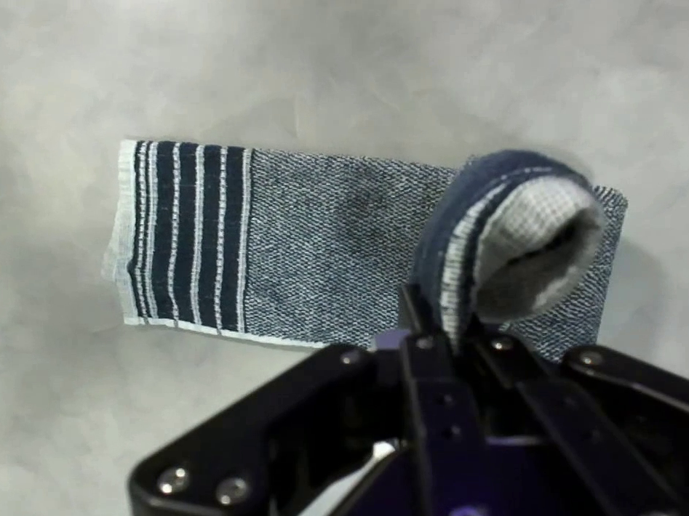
In three-dimensional space, how far apart are point 3,291 and the towel @ 331,246? Report lengths in centimetres.
31.5
In three-dimensional space, how far apart are point 573,432 and point 543,496? Report lengths in centimetres.
1.2
In three-dimensional space, how far apart are point 42,149 and point 28,171? Report lengths in centimetres.
2.5
